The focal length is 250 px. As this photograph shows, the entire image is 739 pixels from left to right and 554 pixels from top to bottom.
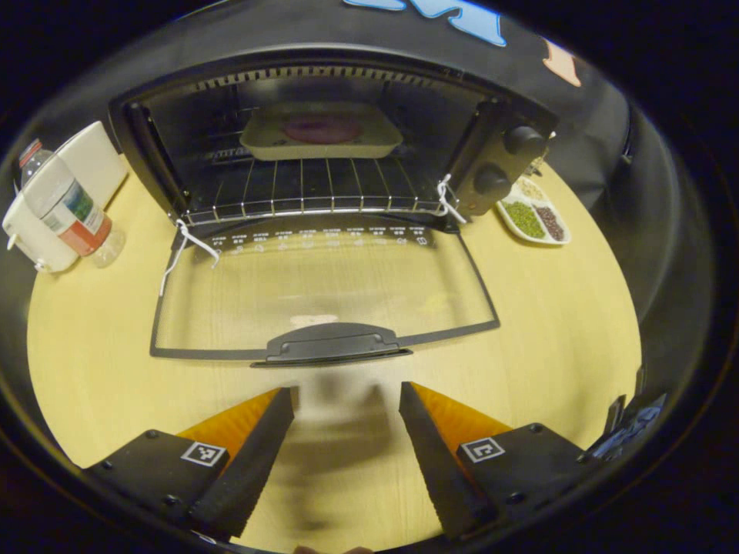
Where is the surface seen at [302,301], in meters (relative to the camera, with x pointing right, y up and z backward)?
(-0.056, -0.024, -0.203)

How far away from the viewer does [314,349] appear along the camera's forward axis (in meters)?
0.152

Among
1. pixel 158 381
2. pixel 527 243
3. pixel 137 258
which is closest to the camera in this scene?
pixel 158 381

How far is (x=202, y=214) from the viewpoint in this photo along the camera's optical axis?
0.173 m

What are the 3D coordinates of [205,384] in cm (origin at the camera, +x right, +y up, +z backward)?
(-13.1, -10.1, -15.0)

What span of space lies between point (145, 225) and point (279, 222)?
0.625ft

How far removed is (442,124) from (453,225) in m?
0.117

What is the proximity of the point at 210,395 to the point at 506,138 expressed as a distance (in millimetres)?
346

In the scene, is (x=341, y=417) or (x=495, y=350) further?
(x=495, y=350)

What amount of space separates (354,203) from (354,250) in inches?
2.03

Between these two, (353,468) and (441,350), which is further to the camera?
(441,350)

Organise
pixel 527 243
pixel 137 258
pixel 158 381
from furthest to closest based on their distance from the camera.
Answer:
1. pixel 527 243
2. pixel 137 258
3. pixel 158 381

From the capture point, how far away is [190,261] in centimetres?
20.0

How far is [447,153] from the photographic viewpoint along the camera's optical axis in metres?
0.200

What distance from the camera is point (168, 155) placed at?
0.127 meters

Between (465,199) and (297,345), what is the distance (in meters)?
0.226

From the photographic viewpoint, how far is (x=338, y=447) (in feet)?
0.484

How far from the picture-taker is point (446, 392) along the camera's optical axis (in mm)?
186

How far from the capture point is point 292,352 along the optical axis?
5.85 inches

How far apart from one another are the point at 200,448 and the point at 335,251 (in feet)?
0.685

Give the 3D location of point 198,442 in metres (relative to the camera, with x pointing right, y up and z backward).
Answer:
(-0.065, -0.075, -0.057)

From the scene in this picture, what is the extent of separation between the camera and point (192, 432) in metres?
0.068

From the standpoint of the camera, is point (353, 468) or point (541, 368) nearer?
point (353, 468)
